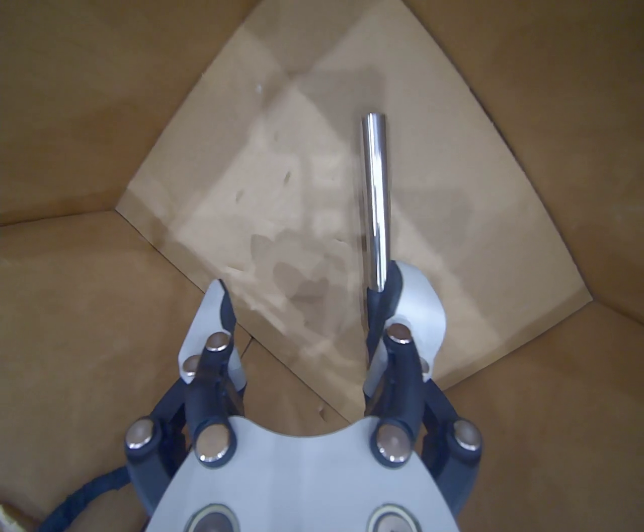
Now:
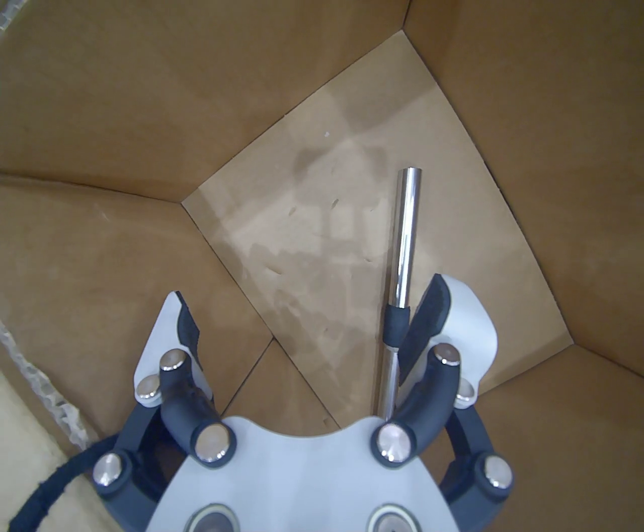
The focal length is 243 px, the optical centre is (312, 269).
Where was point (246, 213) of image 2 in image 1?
[188, 207]
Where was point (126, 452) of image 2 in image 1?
on the gripper
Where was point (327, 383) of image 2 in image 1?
[319, 375]
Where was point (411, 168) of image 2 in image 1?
[372, 115]
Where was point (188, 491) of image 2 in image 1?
on the gripper
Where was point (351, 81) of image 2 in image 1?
[275, 8]
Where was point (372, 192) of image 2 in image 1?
[330, 154]
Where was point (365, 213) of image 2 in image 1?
[326, 182]
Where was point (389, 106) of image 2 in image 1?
[332, 32]
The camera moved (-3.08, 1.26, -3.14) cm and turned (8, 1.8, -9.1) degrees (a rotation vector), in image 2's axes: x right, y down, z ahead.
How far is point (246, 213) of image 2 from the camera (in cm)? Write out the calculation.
Same point in image 1: (188, 207)
Lens distortion: small
With the camera's turn undone = (188, 207) rotated by (-8, -1.8, 9.1) degrees = (191, 222)
Disparity in x = 191 - 246 = -55 px
Pixels from centre = 191 - 312 = -121 px
Depth = (focal length · move right - pixels from centre · move ahead) / disparity = (243 · (-3.08) - (-121) · (-3.14)) / (-55) = (-748.44 - 379.94) / (-55) = -1128.38 / (-55) = 20.5 cm
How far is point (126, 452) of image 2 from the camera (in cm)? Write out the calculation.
Same point in image 1: it moves with the camera, so can't triangulate
Estimated depth ≈ 6.6 cm
